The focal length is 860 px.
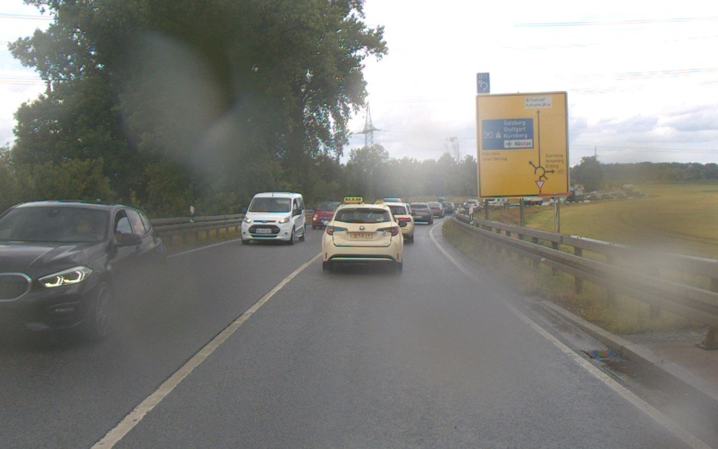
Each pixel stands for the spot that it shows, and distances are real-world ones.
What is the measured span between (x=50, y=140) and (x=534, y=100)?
48.0 metres

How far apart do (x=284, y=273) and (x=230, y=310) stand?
5853 millimetres

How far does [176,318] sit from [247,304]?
176 cm

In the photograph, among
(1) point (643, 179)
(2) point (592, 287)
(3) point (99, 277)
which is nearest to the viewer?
(3) point (99, 277)

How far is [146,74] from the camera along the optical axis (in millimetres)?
74860

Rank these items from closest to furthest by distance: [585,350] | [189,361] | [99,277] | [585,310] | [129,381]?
[129,381], [189,361], [585,350], [99,277], [585,310]

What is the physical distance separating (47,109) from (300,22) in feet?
79.6

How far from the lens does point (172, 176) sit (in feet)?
223

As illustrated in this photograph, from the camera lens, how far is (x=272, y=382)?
286 inches

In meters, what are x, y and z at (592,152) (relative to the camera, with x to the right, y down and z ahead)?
(10.33, -3.03, 37.65)

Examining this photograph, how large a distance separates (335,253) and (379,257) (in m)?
0.93

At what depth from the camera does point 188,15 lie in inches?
2604

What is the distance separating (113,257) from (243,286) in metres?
5.93

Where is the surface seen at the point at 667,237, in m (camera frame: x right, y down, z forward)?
(26.94, 1.10, 74.29)

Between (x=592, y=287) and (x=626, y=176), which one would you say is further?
(x=626, y=176)

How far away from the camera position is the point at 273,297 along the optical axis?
13677mm

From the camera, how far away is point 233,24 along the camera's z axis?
74.5 m

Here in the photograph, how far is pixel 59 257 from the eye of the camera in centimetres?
941

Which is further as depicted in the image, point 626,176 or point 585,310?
point 626,176

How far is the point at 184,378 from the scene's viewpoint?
291 inches

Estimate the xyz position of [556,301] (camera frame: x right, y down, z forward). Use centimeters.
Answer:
(308, 115, 1334)

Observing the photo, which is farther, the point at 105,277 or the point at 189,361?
the point at 105,277

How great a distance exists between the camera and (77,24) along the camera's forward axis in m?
76.7
